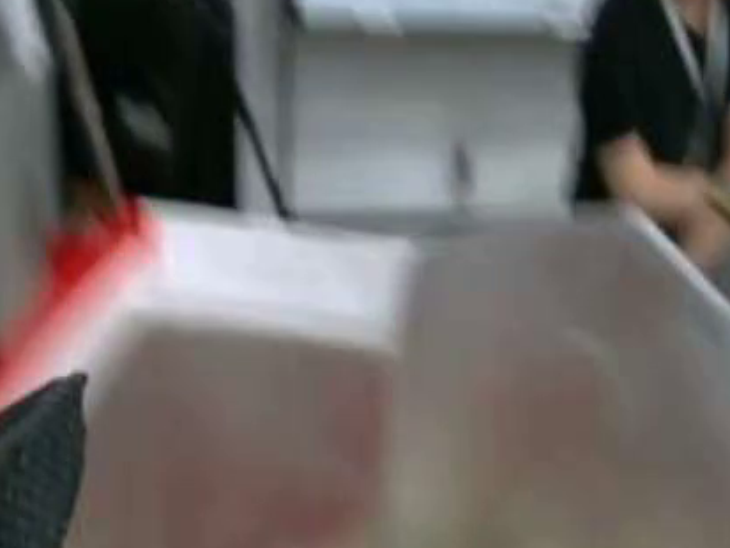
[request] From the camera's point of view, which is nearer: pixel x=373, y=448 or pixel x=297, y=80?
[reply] pixel x=373, y=448
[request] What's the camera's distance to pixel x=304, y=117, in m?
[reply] 2.75m
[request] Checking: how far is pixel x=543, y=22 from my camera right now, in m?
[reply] 2.56m
